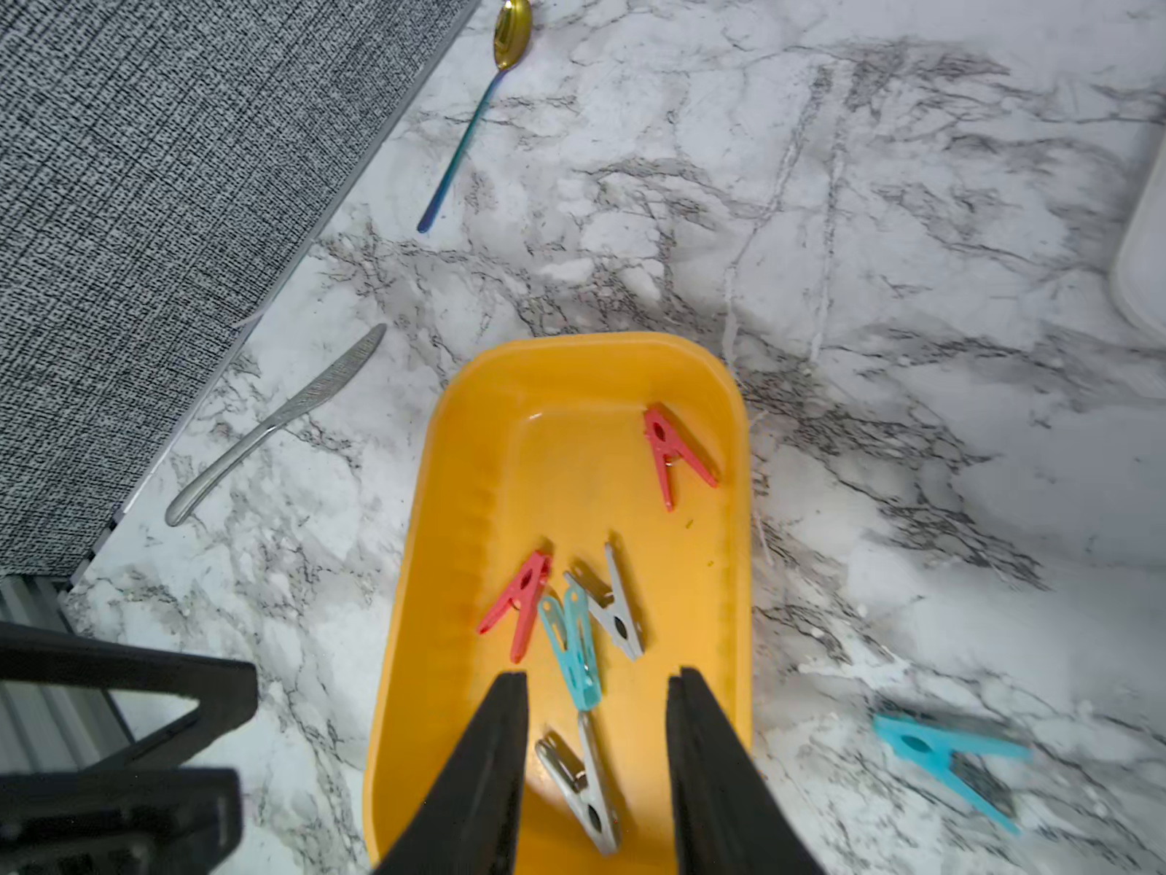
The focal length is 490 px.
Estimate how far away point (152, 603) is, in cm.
37.1
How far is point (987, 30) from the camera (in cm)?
30.5
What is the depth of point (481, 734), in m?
0.076
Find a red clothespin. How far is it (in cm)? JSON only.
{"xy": [519, 596], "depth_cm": 27.4}
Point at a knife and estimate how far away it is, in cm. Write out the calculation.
Pixel: (334, 378)
Edges: (165, 519), (382, 337)
Span in pixels = √((382 − 165)² + (519 − 337)²) = 283 px
Actual span ≈ 22.1 cm
Distance from the camera = focal length × actual span ÷ span in pixels = 490 × 22.1 ÷ 283 = 38.3 cm
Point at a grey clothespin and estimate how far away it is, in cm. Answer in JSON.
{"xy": [581, 782], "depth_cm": 24.5}
